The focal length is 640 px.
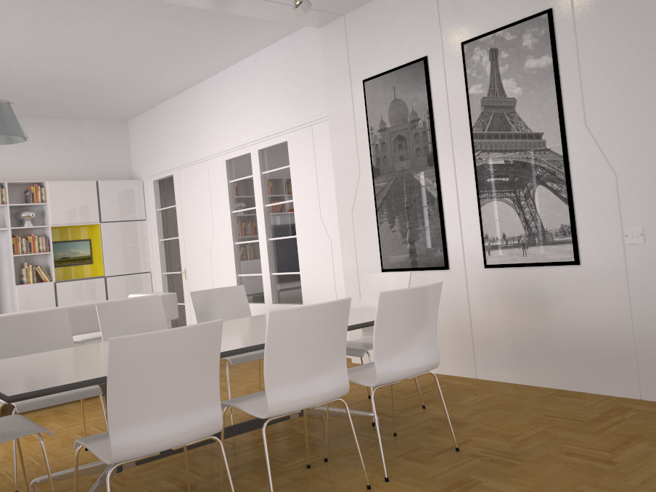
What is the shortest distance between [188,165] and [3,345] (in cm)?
533

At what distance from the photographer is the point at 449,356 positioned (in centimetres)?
539

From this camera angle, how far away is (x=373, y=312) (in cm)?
414

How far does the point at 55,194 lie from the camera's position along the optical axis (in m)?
9.29

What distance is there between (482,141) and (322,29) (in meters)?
2.27

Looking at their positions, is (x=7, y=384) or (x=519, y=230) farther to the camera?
(x=519, y=230)

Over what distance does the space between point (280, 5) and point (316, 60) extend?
1099 millimetres

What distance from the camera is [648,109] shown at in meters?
4.00

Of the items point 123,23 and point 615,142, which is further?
point 123,23

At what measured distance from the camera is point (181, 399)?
254 cm

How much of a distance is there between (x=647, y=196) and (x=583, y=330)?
1.01 meters

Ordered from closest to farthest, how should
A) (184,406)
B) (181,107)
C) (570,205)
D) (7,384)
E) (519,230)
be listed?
(184,406), (7,384), (570,205), (519,230), (181,107)

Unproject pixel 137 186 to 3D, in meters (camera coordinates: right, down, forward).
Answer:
(-3.02, -0.95, 10.10)

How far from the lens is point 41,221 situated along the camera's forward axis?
31.0 feet

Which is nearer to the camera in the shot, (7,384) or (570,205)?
(7,384)

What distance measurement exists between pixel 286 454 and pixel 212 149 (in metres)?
5.44

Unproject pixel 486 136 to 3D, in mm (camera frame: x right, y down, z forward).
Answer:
(1208, -839, 4909)

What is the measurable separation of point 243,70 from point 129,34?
1621mm

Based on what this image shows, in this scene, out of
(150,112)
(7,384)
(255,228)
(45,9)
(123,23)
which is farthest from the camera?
(150,112)

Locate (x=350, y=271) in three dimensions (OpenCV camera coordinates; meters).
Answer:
(0.22, 0.24, 6.26)

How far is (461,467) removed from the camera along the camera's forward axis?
3299 mm

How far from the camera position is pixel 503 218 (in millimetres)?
4851

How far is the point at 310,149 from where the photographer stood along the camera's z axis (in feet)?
22.5
